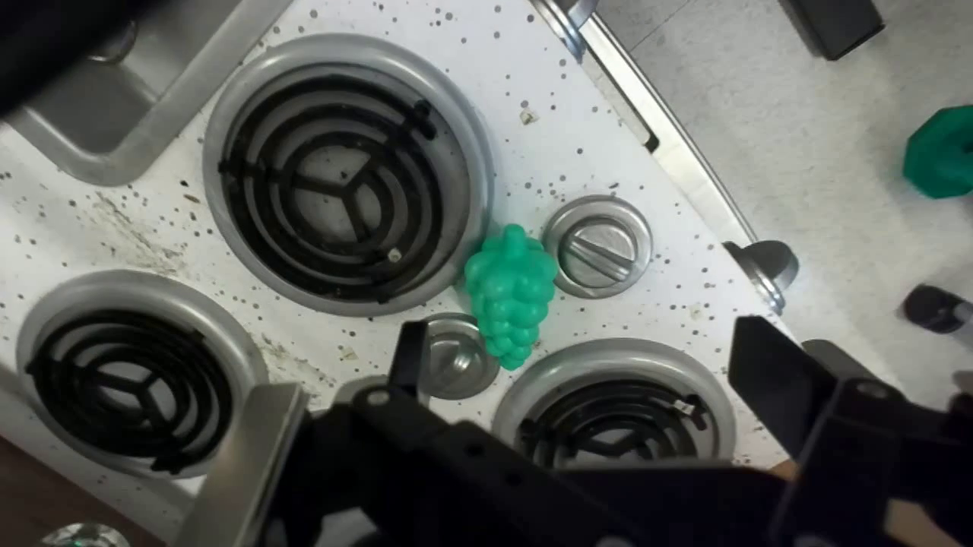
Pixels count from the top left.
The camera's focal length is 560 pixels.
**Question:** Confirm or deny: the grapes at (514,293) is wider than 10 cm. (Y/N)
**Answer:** N

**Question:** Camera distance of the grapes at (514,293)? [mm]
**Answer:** It's roughly 248 mm from the lens.

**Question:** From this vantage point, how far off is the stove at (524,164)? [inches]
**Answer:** It's 10.3 in away.

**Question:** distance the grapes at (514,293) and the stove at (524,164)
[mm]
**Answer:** Somewhere around 62 mm.

